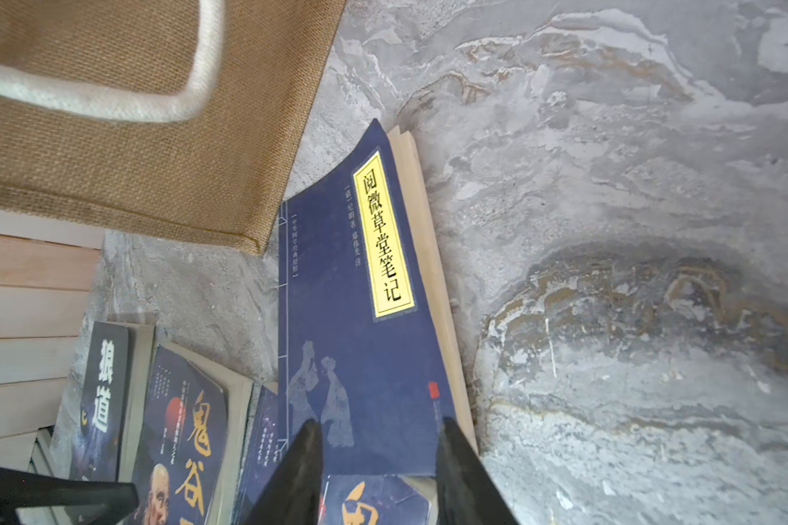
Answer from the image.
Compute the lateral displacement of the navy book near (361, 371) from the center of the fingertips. 1.4 centimeters to the left
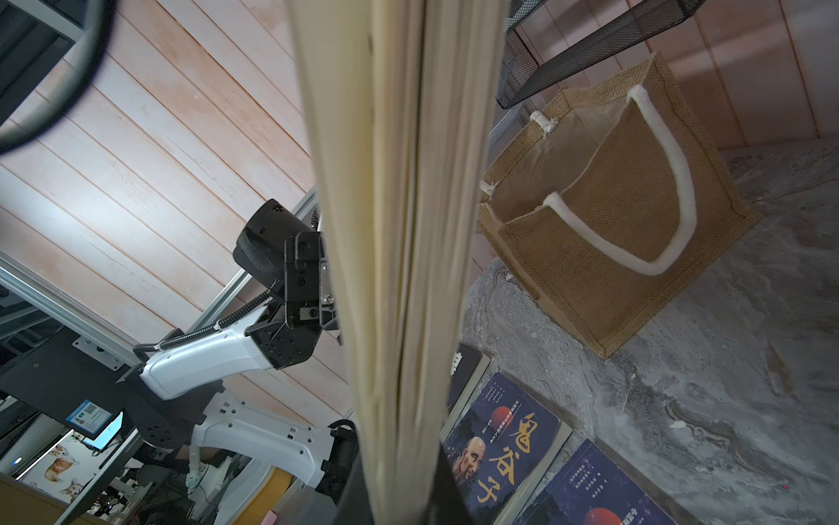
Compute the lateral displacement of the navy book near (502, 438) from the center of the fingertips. 13.9 centimeters to the right
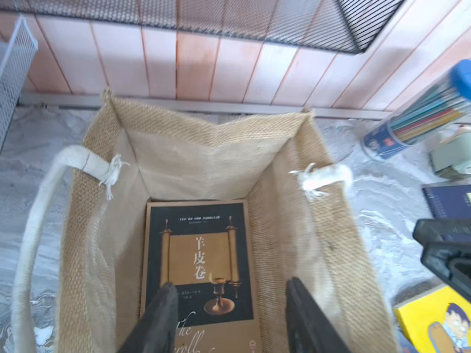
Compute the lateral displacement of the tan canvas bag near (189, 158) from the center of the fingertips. 4.4 centimeters to the left
